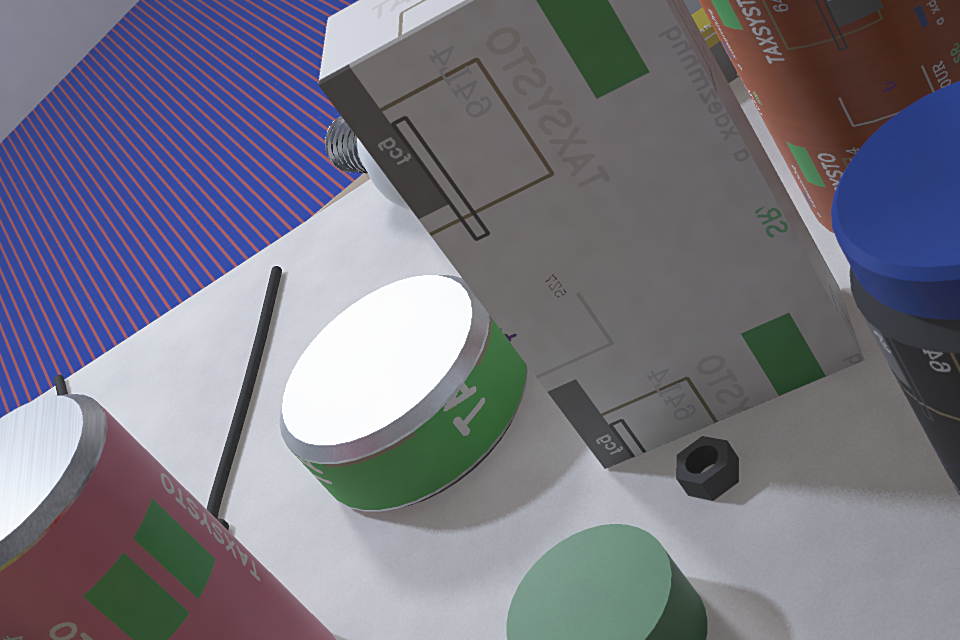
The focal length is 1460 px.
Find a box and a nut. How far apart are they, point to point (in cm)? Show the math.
Box: pixel (596, 203), depth ≈ 39.0 cm
Nut: pixel (701, 460), depth ≈ 42.8 cm
Gap in the image plane ≈ 8.0 cm
Depth gap = 42.8 − 39.0 = 3.8 cm
Distance = √(gap in the image plane² + depth gap²) = √(8.0² + 3.8²) = 8.9 cm
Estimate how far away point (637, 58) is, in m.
0.36
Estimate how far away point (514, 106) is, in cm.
37.1
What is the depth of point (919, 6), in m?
0.39
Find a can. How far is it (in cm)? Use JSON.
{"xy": [402, 394], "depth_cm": 47.5}
